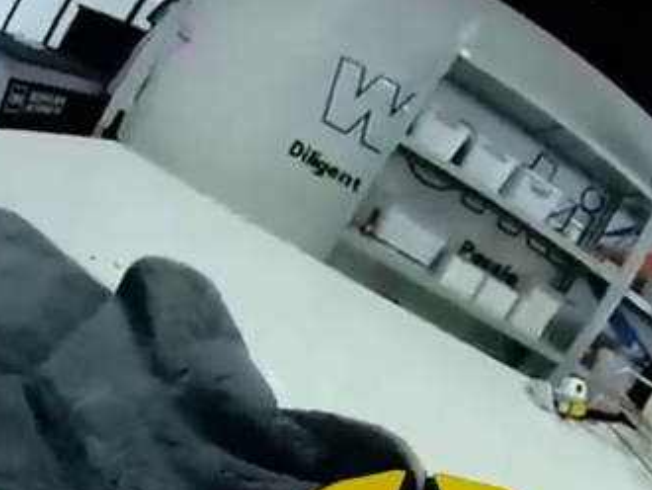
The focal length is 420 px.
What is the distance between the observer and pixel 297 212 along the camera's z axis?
2.73m

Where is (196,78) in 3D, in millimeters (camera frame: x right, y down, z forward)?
(-887, -1093, 2515)

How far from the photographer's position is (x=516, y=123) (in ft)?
8.05

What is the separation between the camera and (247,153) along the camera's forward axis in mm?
2682

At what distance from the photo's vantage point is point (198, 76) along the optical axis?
2.52 metres

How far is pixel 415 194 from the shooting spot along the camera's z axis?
2626mm

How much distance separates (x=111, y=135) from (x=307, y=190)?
1362 mm

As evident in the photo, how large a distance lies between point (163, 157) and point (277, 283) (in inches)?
88.57

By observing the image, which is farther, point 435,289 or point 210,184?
point 210,184

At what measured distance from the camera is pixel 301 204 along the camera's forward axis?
272.0 centimetres

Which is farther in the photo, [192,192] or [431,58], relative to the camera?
[431,58]

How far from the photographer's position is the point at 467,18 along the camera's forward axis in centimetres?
243.2

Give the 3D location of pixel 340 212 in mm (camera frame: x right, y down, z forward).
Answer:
(93, -209, 2695)

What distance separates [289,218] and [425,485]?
2.66 metres

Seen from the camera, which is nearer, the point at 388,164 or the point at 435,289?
the point at 435,289

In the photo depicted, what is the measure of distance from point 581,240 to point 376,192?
146.9 cm

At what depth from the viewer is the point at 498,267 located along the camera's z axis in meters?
2.63
